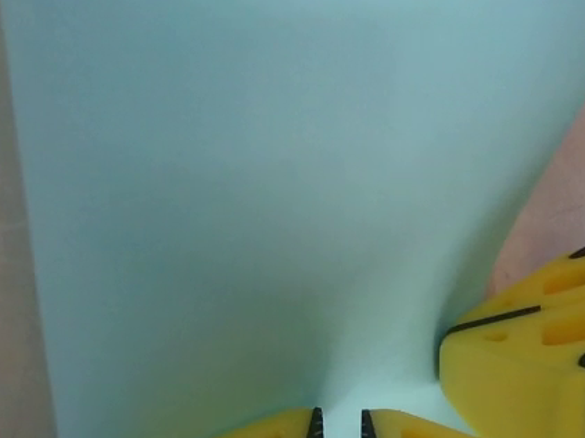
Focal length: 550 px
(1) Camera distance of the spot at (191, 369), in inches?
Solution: 3.3 in, roughly.
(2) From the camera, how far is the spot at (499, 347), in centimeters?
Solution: Roughly 10.0 cm.
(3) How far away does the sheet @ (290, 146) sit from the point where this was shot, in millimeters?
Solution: It's roughly 87 mm from the lens.
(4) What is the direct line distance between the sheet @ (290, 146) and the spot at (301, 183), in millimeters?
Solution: Approximately 6 mm.
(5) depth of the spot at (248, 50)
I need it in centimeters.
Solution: 8.2 cm, roughly.
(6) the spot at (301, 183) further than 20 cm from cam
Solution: nope
